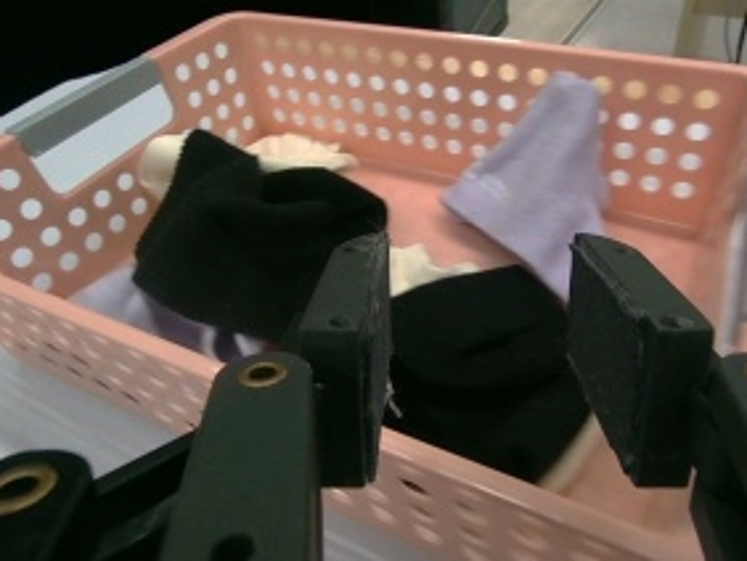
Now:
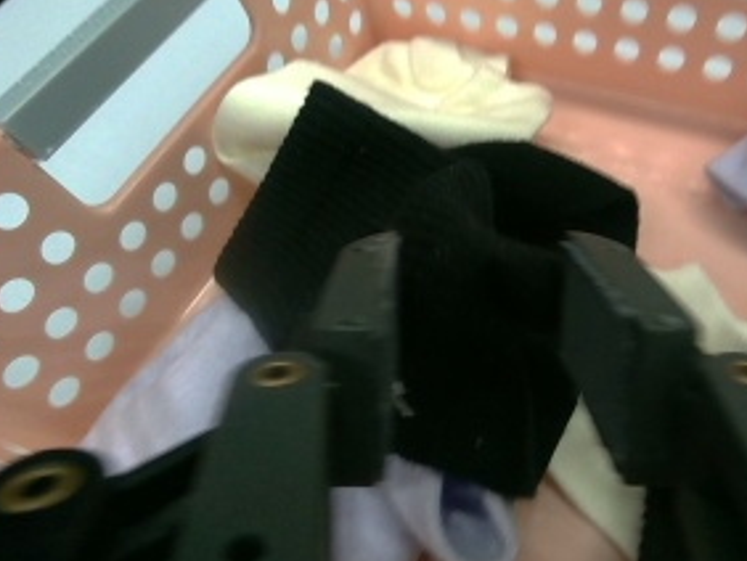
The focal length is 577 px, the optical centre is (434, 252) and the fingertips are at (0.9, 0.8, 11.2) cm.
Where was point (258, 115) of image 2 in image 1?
[166, 153]
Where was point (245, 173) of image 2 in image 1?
[155, 193]
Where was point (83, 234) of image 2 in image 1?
[47, 205]
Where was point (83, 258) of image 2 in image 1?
[44, 220]
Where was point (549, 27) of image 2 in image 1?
[362, 126]
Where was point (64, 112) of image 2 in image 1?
[51, 134]
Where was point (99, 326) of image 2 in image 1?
[44, 268]
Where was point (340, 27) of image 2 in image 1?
[236, 123]
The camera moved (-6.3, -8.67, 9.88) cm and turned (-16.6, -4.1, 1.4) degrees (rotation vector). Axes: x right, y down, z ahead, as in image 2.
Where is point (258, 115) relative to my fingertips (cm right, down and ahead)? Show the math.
In image 1: (166, 153)
Lens distortion: small
Corrected for the turn = (166, 153) rotated by (16.6, 4.1, -1.4) degrees = (188, -20)
Parallax in y = -20 − 115 = -135 px
Pixels from centre = -20 − 252 = -272 px
Depth = (focal length × move down − pixels from centre × move ahead) / parallax = (577 × (-8.67) − (-272) × 9.88) / (-135) = (-5002.59 − (-2687.36)) / (-135) = -2315.23 / (-135) = 17.1 cm
Right of the camera = (x − centre x) × depth / focal length = (258 − 434) × 17.1 / 577 = -5.2 cm
Down from the camera = (y − centre y) × depth / focal length = (115 − 252) × 17.1 / 577 = -4.1 cm
From the fingertips = (right, down, depth) − fingertips = (-5.2, -4.1, 17.1) − (0.9, 0.8, 11.2) = (-6.1, -4.9, 5.9) cm
Between the fingers? no
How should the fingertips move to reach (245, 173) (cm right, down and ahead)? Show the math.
In image 1: (155, 193)
Lens distortion: small
Corrected for the turn = (155, 193) rotated by (16.6, 4.1, -1.4) degrees = (183, 26)
Parallax in y = 26 − 173 = -147 px
Pixels from centre = 26 − 252 = -226 px
Depth = (focal length × move down − pixels from centre × move ahead) / parallax = (577 × (-8.67) − (-226) × 9.88) / (-147) = (-5002.59 − (-2232.88)) / (-147) = -2769.71 / (-147) = 18.8 cm
Right of the camera = (x − centre x) × depth / focal length = (245 − 434) × 18.8 / 577 = -6.2 cm
Down from the camera = (y − centre y) × depth / focal length = (173 − 252) × 18.8 / 577 = -2.6 cm
From the fingertips = (right, down, depth) − fingertips = (-6.2, -2.6, 18.8) − (0.9, 0.8, 11.2) = (-7.1, -3.4, 7.6) cm
Between the fingers? no
